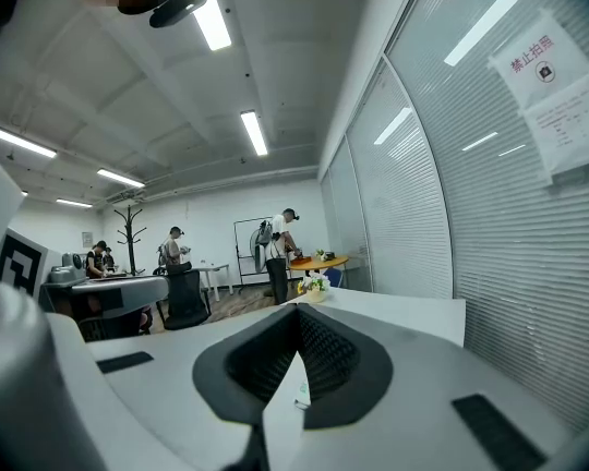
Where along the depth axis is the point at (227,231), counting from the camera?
4.49 m
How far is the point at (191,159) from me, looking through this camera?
4.21 m
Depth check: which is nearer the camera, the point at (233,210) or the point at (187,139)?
The point at (187,139)
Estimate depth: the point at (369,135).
1.32 m
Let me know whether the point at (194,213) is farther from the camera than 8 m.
No
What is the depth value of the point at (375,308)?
0.80 m
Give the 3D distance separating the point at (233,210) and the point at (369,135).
4.00 m
